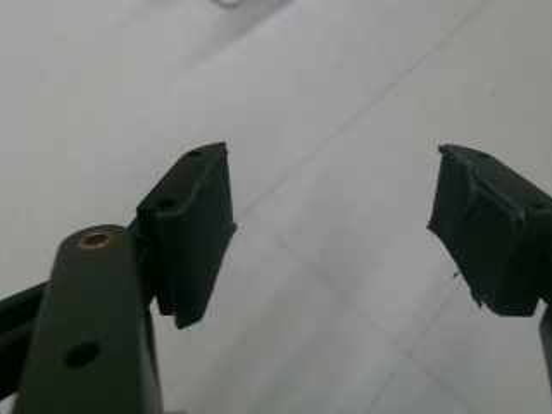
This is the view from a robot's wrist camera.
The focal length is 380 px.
Seen from the camera, the point at x=259, y=128 lies at a depth of 20.0 centimetres.
The z-distance from the camera to the point at x=423, y=337 is 14.7 centimetres.
The Euclidean distance from the point at x=394, y=349 to the point at x=401, y=192 measures 7.3 centimetres.
